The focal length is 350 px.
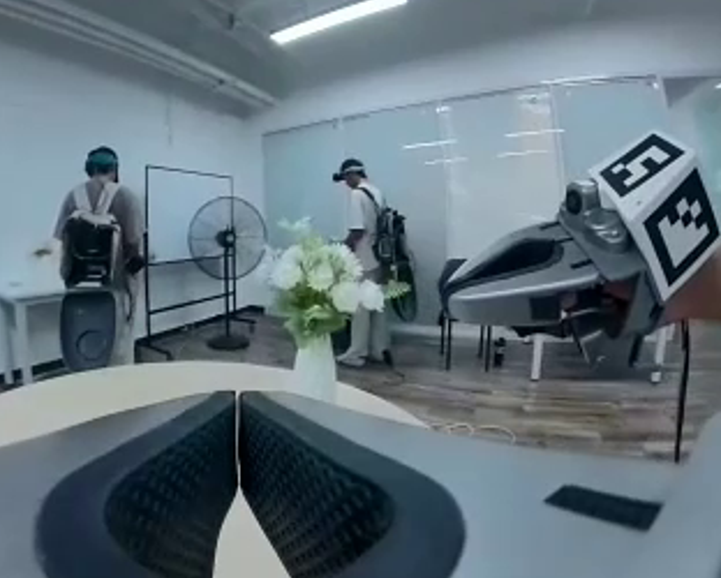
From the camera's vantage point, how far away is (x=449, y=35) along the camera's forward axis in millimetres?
3237

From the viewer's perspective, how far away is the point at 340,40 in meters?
3.565

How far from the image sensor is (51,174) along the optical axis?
1.839m

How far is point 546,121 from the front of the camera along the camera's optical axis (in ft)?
10.325

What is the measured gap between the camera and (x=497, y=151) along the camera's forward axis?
3337 millimetres

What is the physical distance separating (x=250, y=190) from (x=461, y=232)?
2.472 metres

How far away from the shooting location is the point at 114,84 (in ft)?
7.322

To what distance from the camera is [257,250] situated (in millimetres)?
3285

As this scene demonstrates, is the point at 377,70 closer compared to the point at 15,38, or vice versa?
the point at 15,38

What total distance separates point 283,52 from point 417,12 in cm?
174.5

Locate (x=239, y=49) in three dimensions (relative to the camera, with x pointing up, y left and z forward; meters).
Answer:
(2.915, 1.296, 3.440)

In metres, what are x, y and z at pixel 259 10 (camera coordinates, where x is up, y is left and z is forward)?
(3.065, 0.891, 3.002)

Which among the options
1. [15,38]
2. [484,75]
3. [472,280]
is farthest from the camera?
[484,75]

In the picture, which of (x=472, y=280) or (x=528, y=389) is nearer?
(x=472, y=280)

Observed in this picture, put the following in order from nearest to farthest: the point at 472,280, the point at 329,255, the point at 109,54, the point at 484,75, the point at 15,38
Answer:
the point at 472,280 → the point at 329,255 → the point at 15,38 → the point at 109,54 → the point at 484,75

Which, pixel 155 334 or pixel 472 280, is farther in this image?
pixel 155 334

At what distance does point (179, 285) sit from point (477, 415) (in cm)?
275.6

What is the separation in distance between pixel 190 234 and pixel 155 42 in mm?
1757

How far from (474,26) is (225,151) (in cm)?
315.2

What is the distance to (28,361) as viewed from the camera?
1.544m

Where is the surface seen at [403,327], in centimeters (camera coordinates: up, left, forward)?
(-39.5, -44.5, 383.3)

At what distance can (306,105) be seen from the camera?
384.1 cm

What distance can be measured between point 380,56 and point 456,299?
4.116m
